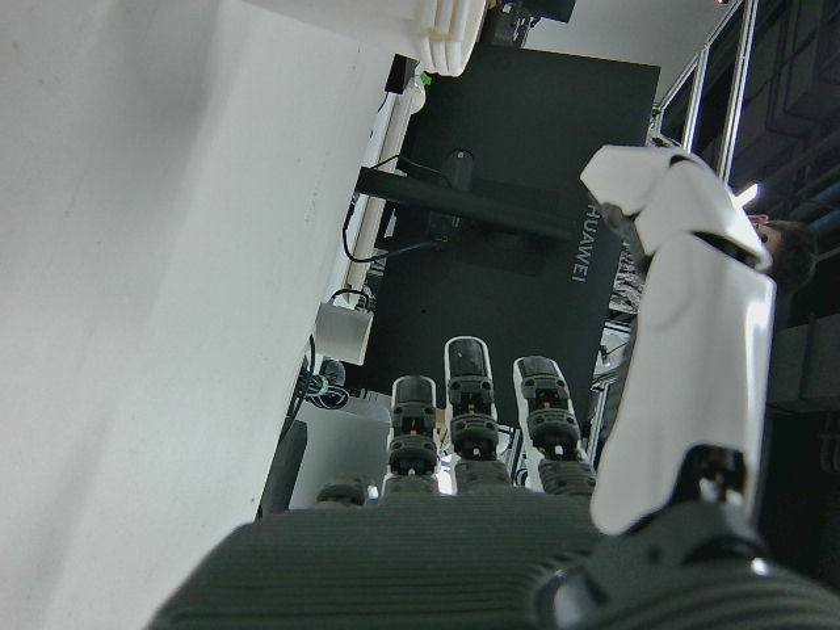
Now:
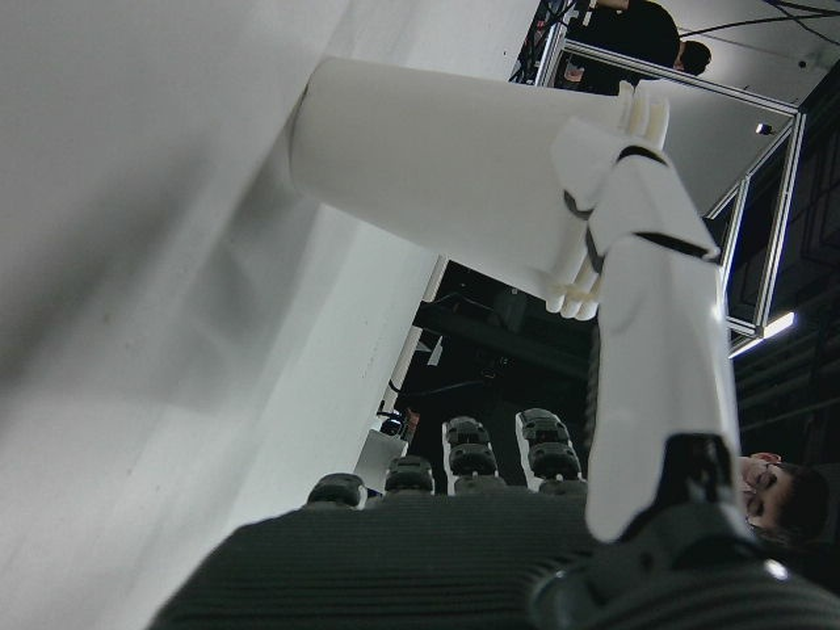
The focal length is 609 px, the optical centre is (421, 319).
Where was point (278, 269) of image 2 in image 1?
[184, 60]
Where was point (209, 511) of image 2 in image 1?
[157, 292]
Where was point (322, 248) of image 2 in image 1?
[230, 54]
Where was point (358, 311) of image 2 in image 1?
[287, 142]
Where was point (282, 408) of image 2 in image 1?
[218, 217]
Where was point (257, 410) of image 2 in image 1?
[190, 206]
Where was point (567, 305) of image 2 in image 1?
[434, 48]
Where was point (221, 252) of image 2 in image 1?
[117, 18]
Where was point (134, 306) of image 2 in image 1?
[39, 43]
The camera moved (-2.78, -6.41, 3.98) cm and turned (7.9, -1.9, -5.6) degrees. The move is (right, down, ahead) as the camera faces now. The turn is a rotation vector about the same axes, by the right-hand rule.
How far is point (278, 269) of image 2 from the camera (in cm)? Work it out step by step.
Match in image 1: (184, 60)
Lens distortion: small
Corrected for the turn = (184, 60) rotated by (-7.9, 1.9, 5.6) degrees = (239, 137)
Disparity in y = 137 - 269 = -132 px
Pixels from centre = 137 - 319 = -182 px
Depth = (focal length * move down - pixels from centre * move ahead) / disparity = (609 * (-6.41) - (-182) * 3.98) / (-132) = (-3903.69 - (-724.36)) / (-132) = -3179.33 / (-132) = 24.1 cm
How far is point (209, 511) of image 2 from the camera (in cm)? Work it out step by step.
Match in image 1: (157, 292)
Lens distortion: small
Corrected for the turn = (157, 292) rotated by (-7.9, 1.9, 5.6) degrees = (180, 351)
Disparity in y = 351 - 511 = -160 px
Pixels from centre = 351 - 319 = 32 px
Depth = (focal length * move down - pixels from centre * move ahead) / disparity = (609 * (-6.41) - 32 * 3.98) / (-160) = (-3903.69 - 127.36) / (-160) = -4031.05 / (-160) = 25.2 cm
